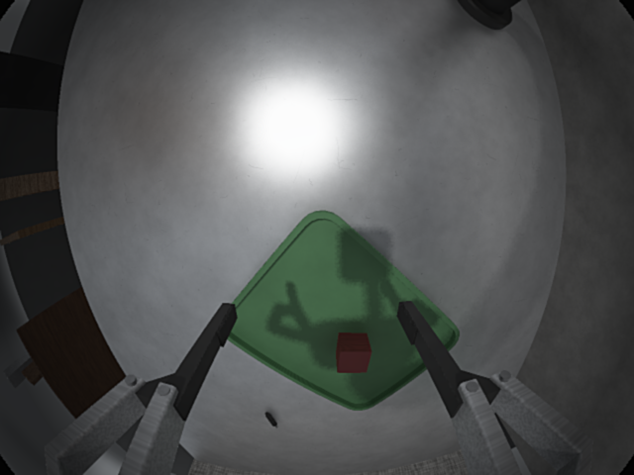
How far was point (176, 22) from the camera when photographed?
0.174 m

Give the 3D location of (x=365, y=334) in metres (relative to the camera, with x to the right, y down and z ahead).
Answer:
(0.057, 0.116, 0.265)

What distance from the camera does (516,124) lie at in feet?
0.659

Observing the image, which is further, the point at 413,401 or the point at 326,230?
the point at 413,401

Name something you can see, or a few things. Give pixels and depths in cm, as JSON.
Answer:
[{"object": "block", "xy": [353, 352], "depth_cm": 23.6}, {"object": "tray", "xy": [329, 304], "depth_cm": 25.9}, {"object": "plug", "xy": [271, 420], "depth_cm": 31.7}]

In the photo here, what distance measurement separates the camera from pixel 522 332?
11.07 inches

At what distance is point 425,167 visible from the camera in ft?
0.728

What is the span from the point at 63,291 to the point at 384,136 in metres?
2.634

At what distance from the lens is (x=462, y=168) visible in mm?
220

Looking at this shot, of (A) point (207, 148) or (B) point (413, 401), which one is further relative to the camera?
(B) point (413, 401)

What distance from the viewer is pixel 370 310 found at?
261 millimetres

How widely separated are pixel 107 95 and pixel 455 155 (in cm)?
45.0

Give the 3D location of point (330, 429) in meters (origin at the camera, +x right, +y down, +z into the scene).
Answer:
(0.024, 0.350, 0.336)

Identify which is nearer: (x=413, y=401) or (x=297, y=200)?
(x=297, y=200)

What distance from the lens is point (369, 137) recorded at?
0.216 m

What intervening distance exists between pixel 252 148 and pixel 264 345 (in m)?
0.233

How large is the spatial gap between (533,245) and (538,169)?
0.107 m

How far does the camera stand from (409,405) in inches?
12.46
